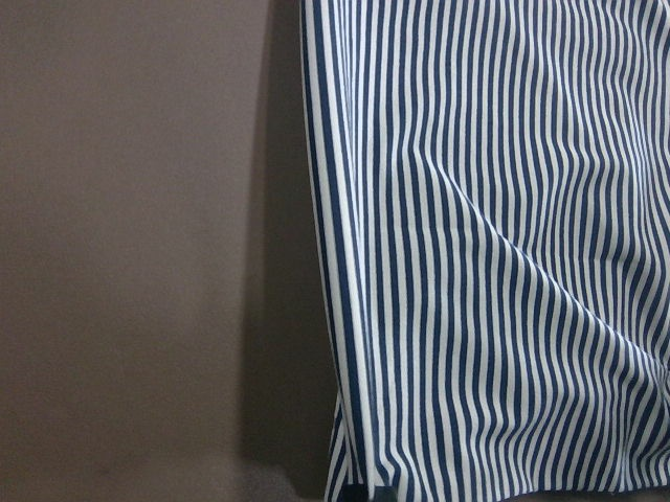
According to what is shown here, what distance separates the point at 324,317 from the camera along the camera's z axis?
194mm

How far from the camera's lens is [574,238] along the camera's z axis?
0.807ft

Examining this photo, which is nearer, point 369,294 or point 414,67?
point 369,294

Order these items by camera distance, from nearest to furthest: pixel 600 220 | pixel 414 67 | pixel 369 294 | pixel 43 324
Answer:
pixel 43 324, pixel 369 294, pixel 414 67, pixel 600 220

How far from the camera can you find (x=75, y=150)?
0.169 metres

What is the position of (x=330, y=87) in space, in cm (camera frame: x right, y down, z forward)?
(-0.2, -6.1, 17.8)

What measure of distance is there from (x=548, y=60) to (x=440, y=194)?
0.100 m

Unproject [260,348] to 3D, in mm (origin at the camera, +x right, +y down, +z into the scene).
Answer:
(-28, 36, 183)

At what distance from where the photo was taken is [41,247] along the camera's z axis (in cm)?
16.2

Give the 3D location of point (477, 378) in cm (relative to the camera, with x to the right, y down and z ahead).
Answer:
(6.2, 5.4, 21.2)

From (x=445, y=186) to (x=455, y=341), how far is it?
6.8 centimetres

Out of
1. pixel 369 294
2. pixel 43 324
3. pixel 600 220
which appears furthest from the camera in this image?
pixel 600 220

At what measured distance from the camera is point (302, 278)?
0.634ft

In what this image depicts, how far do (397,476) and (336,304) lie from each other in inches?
3.01

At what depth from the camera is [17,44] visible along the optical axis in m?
0.167

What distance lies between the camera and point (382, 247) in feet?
0.675

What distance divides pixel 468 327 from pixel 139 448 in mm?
137

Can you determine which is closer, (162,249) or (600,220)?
(162,249)

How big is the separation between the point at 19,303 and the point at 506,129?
0.214 metres

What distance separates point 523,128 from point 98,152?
0.189m

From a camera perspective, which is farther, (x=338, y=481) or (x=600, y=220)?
(x=600, y=220)

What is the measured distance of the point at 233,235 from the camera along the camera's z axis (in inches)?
7.30

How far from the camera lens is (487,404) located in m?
0.211
